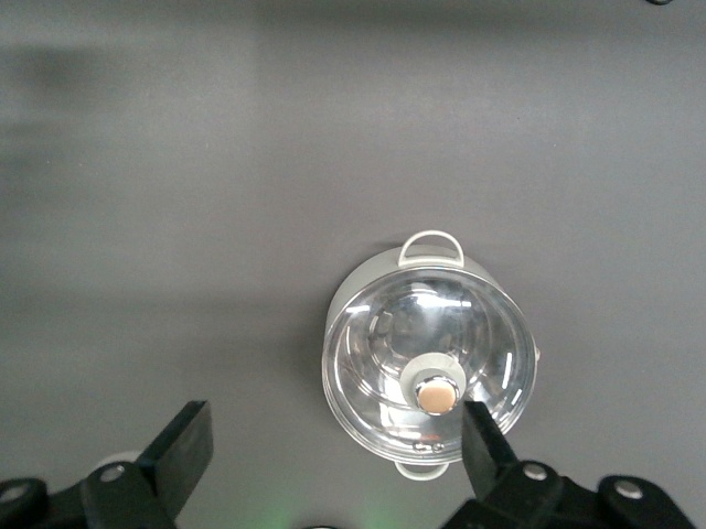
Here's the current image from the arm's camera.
Give the depth of the spot at pixel column 340, row 224 relative to the camera. [m]
0.572 metres

Please give distance of the spot at pixel column 92, row 399 from the spot at pixel column 161, row 209. [m]
0.311 metres

Range to the spot at pixel column 232, row 273 in m?
0.588 metres

please estimate depth for the spot at pixel column 440, row 186
[m]
0.562 metres

